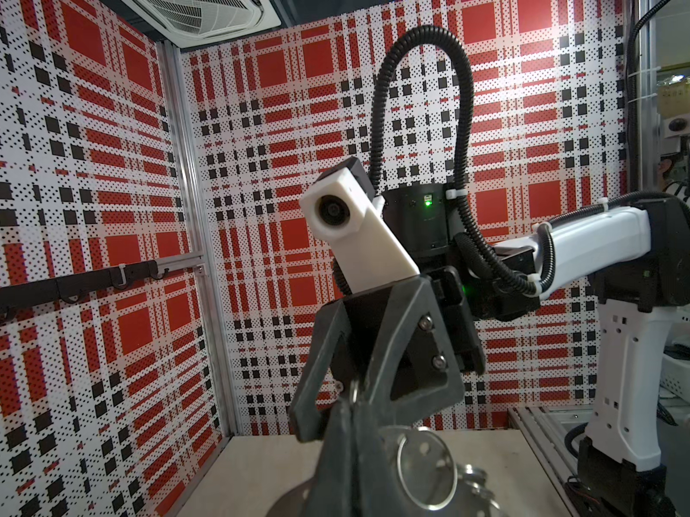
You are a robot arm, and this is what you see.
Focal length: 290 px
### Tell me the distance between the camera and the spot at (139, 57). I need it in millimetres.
Approximately 645 millimetres.

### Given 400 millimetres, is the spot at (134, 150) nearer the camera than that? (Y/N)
N.

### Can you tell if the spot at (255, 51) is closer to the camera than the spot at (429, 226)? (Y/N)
N.

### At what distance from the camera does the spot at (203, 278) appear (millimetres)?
Approximately 772 millimetres.

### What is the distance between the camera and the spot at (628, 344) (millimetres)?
Approximately 354 millimetres.

